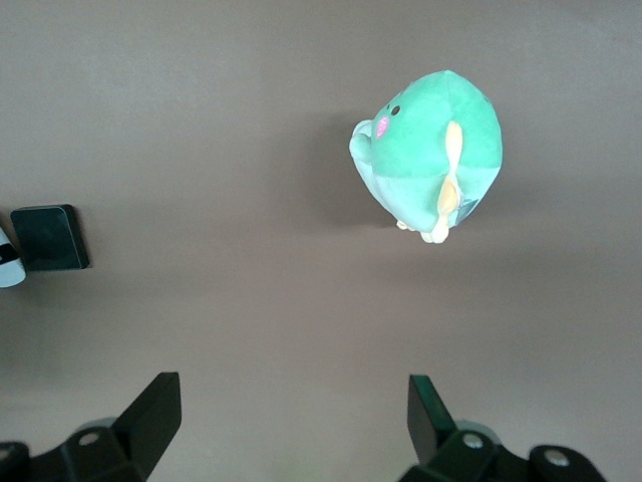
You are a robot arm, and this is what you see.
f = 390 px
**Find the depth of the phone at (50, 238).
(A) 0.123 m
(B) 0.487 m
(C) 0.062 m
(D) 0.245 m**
B

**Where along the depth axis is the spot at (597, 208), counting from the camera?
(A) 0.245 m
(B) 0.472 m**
B

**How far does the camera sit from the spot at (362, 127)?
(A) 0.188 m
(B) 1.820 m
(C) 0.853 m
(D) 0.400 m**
D

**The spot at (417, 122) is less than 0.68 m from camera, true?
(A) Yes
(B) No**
A

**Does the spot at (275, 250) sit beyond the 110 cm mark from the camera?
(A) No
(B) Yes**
A

